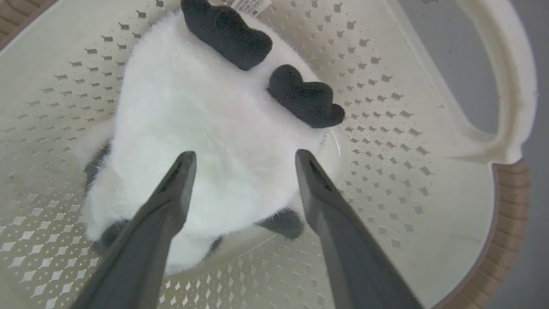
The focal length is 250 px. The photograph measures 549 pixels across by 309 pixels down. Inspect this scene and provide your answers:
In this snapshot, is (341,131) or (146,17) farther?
(341,131)

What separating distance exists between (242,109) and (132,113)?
0.068 metres

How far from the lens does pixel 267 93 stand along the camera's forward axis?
142 mm

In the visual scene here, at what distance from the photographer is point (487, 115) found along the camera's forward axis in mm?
275

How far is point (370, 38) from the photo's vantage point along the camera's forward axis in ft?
0.475

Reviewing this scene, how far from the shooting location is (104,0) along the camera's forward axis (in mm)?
113

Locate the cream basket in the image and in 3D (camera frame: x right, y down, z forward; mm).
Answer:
(386, 170), at (82, 12, 193)

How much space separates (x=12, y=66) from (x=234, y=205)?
14.4 cm

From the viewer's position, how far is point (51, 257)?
0.570ft

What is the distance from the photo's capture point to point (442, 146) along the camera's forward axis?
142mm

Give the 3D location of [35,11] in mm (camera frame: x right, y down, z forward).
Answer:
(-111, -66, 98)

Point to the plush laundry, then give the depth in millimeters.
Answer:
[213,135], 136 millimeters

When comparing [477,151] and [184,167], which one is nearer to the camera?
[184,167]

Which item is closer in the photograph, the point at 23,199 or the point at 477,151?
the point at 477,151

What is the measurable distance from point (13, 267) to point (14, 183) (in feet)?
0.197

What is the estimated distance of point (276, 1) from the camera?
0.533 feet

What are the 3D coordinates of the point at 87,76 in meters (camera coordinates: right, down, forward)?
(-0.130, -0.054, 0.156)

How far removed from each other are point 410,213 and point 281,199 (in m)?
0.084

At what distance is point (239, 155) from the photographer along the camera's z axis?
0.140 meters
